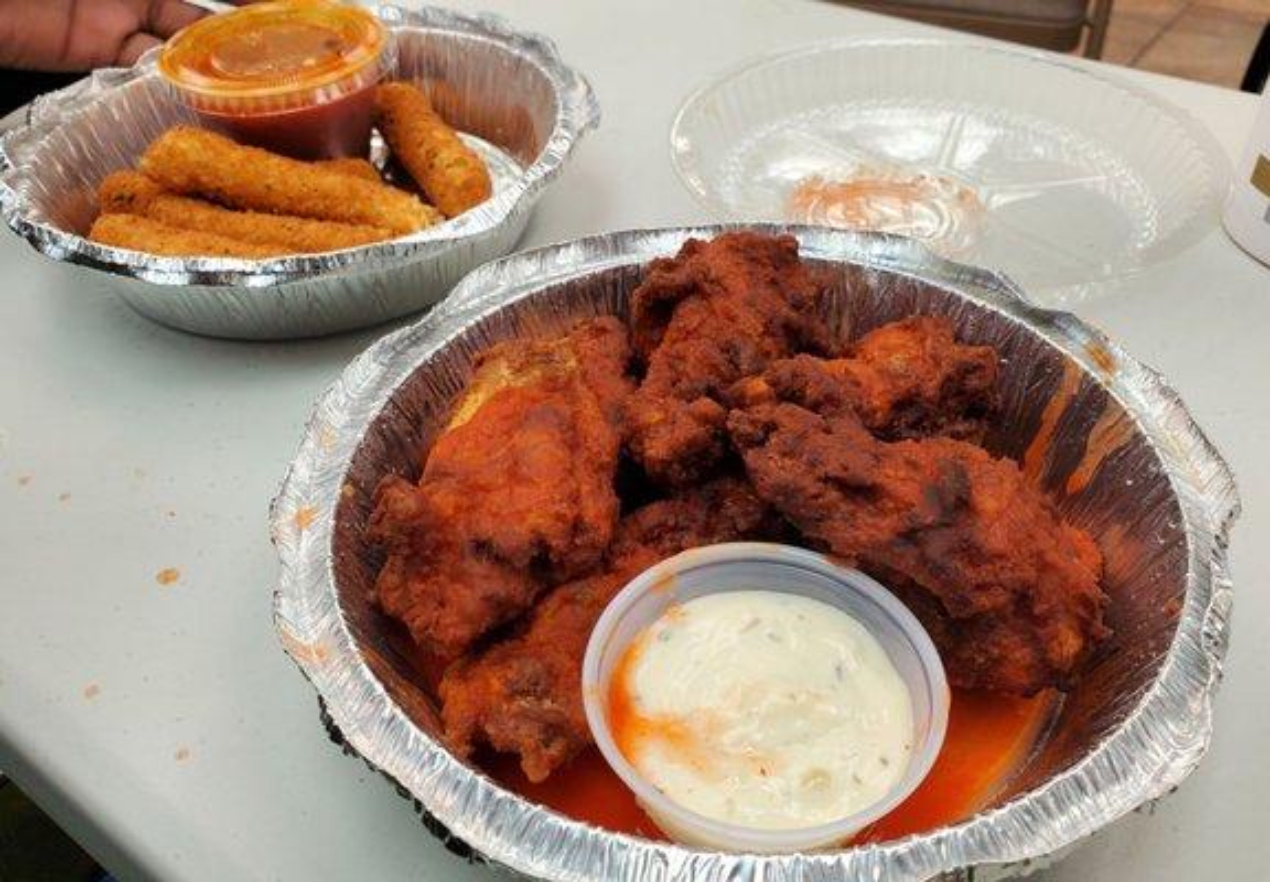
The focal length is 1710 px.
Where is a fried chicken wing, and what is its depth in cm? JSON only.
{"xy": [938, 539], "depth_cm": 31.4}
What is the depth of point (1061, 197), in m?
0.475
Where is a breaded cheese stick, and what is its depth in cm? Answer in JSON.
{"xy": [276, 184], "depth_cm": 45.3}
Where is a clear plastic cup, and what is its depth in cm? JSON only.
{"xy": [768, 578], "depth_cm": 33.2}
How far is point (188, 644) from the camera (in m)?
0.352
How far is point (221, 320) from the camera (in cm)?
42.1
